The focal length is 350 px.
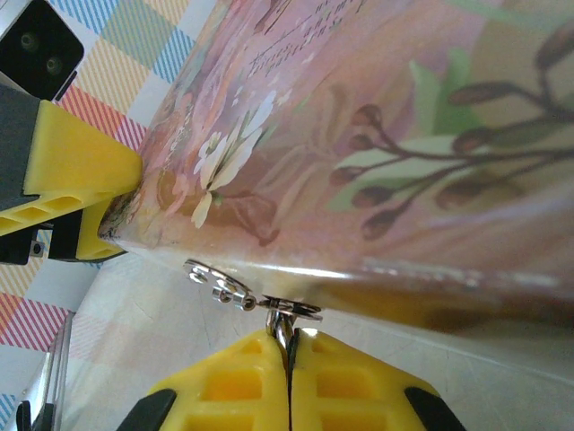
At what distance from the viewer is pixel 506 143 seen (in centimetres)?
2.8

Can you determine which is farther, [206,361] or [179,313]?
[179,313]

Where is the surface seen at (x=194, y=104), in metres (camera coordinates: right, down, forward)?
(-0.032, -0.041, 0.127)

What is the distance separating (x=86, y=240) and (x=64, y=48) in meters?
0.10

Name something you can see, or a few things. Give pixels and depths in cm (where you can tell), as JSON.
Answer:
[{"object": "thin dark metal key", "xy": [282, 330], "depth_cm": 8.4}, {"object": "pink illustrated rectangular tin", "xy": [359, 135]}]

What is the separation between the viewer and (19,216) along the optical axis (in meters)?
0.12

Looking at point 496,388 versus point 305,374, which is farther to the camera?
point 496,388

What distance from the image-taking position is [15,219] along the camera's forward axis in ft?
0.40

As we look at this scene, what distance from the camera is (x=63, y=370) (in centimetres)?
46.9

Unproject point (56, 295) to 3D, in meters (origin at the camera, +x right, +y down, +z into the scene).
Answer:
(-0.392, 0.136, 0.603)

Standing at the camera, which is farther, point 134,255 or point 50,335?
point 50,335

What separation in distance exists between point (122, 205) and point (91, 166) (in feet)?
0.07

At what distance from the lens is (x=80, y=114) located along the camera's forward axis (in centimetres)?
55.9

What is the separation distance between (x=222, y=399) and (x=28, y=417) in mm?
551

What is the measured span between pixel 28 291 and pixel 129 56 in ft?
1.39

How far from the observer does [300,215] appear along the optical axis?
48mm

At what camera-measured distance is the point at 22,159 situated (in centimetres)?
11.5

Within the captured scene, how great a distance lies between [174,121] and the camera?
13.9cm
